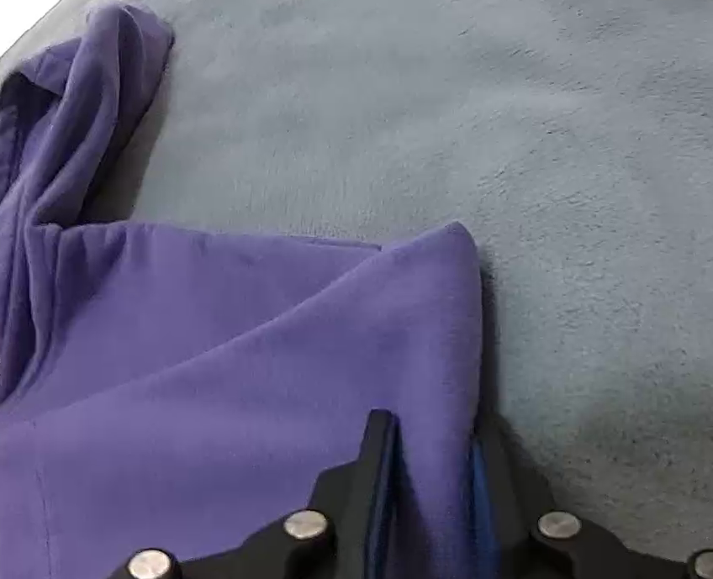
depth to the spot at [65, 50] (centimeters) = 30.9
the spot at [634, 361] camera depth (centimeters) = 10.7
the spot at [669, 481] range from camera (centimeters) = 9.1
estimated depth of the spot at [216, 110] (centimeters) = 25.0
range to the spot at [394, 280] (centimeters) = 12.6
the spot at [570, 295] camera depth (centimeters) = 12.3
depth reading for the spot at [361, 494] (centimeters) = 8.6
